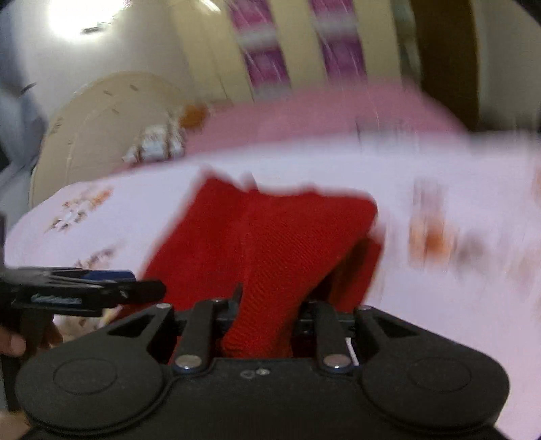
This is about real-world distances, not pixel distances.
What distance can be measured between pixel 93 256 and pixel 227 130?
1364mm

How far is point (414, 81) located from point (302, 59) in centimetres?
133.2

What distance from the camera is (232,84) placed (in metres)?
2.279

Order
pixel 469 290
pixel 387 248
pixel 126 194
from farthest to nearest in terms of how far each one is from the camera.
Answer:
pixel 126 194, pixel 387 248, pixel 469 290

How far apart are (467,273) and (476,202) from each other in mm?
109

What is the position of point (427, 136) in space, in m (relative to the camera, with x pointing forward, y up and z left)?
(0.771, 0.369, -0.629)

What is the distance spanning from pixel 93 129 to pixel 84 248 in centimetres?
137.2

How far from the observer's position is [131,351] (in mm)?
58

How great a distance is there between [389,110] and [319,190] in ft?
3.603

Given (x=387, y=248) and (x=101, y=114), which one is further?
(x=101, y=114)

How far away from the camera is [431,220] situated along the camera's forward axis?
21.5cm

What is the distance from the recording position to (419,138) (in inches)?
30.19

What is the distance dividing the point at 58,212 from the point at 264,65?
7.519 feet

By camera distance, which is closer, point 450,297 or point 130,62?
point 450,297

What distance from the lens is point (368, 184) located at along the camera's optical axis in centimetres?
28.2

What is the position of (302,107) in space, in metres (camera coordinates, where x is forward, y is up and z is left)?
(1.345, 0.742, -0.219)

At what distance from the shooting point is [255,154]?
418 millimetres

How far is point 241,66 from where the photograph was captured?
2.119m

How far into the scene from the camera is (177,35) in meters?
1.892

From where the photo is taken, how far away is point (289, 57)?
6.482 ft

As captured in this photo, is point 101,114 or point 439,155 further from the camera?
point 101,114

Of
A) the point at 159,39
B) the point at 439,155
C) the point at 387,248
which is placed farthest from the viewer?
the point at 159,39

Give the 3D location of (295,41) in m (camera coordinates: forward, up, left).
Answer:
(1.842, 1.790, -0.277)
